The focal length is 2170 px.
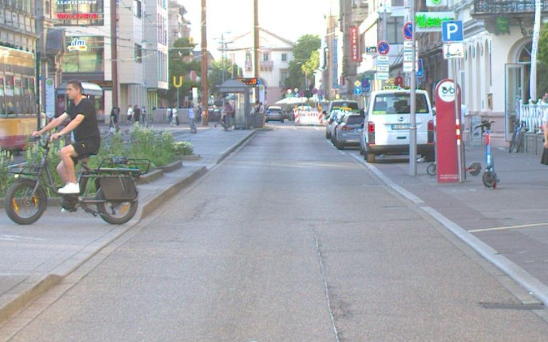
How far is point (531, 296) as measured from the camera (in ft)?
59.9

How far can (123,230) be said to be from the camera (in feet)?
88.2

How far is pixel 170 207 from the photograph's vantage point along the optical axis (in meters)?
31.6

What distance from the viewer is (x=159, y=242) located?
24662 millimetres

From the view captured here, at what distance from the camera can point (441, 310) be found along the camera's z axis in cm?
1667

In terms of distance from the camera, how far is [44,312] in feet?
53.2

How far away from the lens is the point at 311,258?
872 inches

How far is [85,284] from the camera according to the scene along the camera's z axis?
18.8m

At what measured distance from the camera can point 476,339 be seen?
1466cm
